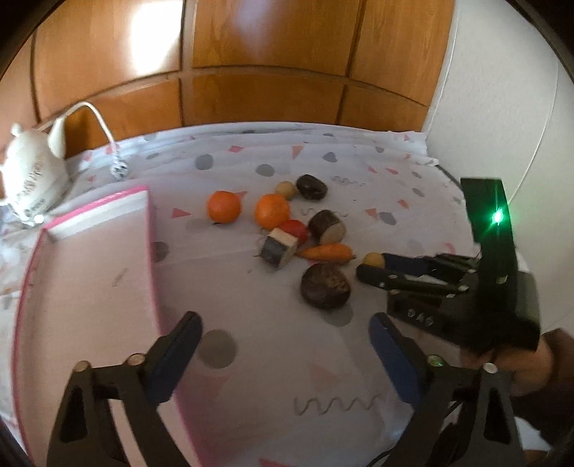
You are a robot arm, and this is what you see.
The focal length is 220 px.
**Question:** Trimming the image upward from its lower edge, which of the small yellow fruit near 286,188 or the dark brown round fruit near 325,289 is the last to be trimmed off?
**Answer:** The small yellow fruit

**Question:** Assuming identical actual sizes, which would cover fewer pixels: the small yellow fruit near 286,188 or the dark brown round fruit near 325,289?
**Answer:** The small yellow fruit

